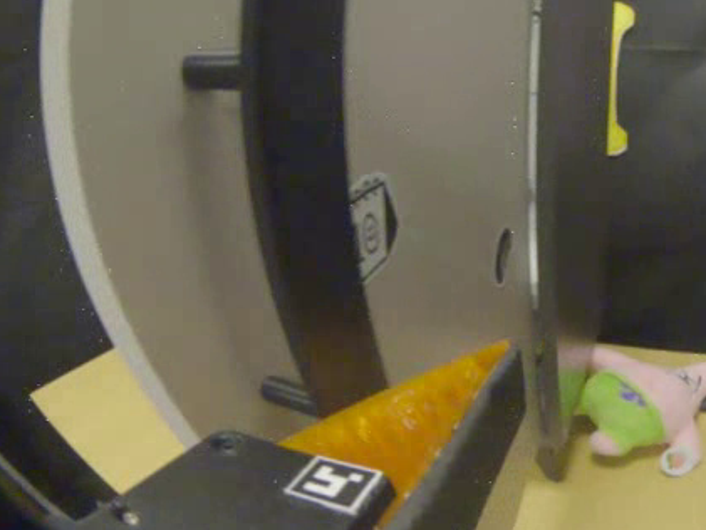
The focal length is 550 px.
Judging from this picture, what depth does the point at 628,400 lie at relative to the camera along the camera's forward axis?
61.4cm

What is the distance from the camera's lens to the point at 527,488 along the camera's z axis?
2.032 ft

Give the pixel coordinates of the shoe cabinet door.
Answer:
[321,34]

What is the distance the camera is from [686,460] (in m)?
0.57

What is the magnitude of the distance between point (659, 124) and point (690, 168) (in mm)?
104

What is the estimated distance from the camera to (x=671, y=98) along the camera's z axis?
2.442ft

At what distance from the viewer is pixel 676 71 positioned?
0.72 meters

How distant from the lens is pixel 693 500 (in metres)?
0.53

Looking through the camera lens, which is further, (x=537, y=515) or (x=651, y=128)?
(x=651, y=128)

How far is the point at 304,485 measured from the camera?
0.10 meters

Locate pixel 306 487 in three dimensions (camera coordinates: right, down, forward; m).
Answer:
(-0.015, 0.047, 0.097)

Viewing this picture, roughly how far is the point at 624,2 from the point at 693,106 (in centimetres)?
23.9

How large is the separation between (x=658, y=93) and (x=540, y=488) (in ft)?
2.39

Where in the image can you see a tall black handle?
(304, 185)

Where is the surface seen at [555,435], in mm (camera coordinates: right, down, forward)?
(195, 217, 550)

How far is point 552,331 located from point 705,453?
359 millimetres

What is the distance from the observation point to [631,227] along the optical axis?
89.6cm
